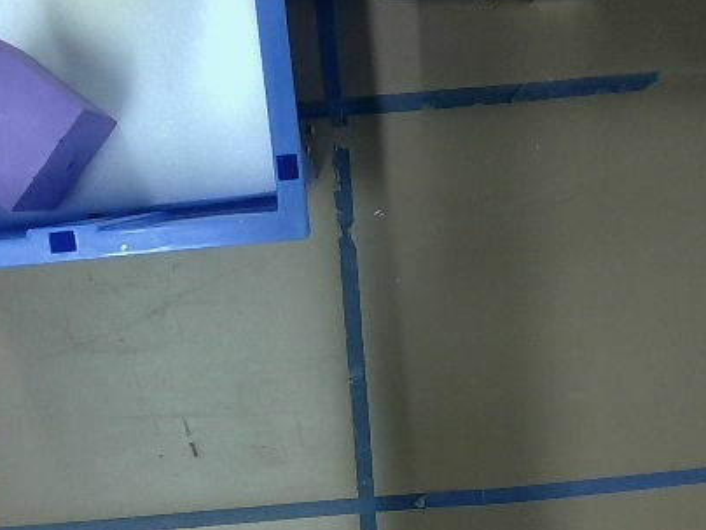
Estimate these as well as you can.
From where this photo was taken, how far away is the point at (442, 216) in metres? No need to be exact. 0.47 m.
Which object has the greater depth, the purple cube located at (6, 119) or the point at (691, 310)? The point at (691, 310).
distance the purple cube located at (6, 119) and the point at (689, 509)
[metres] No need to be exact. 0.44 m.
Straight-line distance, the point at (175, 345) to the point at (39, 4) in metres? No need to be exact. 0.20 m.
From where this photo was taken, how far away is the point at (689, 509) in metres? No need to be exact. 0.49 m.
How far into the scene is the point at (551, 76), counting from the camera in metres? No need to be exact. 0.46 m.
